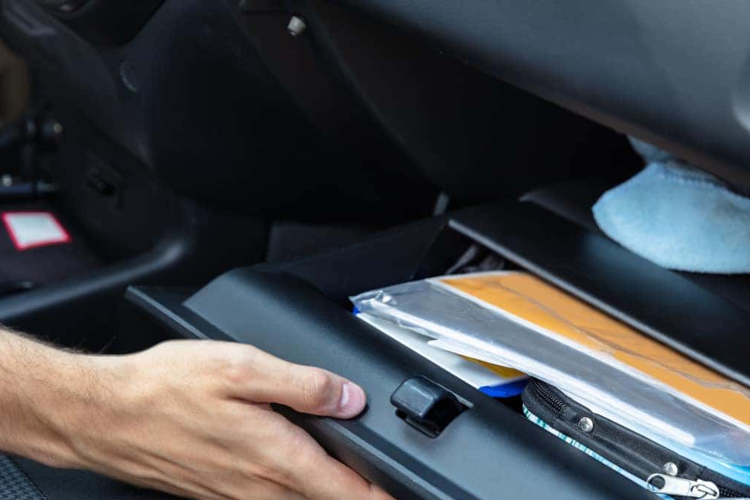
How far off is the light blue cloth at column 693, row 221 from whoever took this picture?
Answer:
Around 0.920 metres
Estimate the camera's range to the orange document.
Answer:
Around 0.802 metres
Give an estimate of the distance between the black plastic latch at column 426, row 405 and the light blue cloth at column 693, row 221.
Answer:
Around 0.257 metres
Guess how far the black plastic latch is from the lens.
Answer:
Around 0.743 metres
